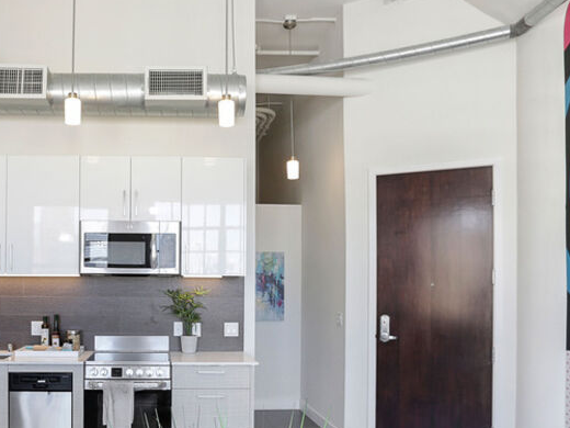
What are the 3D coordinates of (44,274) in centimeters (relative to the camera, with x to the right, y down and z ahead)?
(-192, 48, 447)

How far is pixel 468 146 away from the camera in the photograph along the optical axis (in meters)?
5.54

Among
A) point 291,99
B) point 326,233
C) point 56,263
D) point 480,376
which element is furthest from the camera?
point 291,99

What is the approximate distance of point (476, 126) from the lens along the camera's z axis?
5.55 metres

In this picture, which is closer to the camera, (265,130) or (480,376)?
(480,376)

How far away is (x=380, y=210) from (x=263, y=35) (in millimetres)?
2328

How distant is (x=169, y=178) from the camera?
4.73 meters

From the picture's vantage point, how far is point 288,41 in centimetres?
673

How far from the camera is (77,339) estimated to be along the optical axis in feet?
15.0

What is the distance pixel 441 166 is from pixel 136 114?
2665 mm

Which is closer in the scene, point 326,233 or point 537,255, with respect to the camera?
point 537,255

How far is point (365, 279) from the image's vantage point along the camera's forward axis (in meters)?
5.68

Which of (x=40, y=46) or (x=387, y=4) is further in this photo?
(x=387, y=4)

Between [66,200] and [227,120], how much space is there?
146 centimetres

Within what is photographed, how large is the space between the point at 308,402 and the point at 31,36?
472 cm

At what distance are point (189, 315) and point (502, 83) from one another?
3.26 metres

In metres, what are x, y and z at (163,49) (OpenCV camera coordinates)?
(-1.07, -1.41, 5.23)

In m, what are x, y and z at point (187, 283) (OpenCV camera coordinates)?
(-0.85, 0.61, 5.05)

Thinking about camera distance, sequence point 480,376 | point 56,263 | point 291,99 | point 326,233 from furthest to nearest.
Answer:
point 291,99 → point 326,233 → point 480,376 → point 56,263

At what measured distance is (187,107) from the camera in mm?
4721

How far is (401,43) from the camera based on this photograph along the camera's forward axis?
5.85 metres

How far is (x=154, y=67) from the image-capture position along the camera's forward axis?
4612 mm

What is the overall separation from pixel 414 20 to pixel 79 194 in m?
3.39
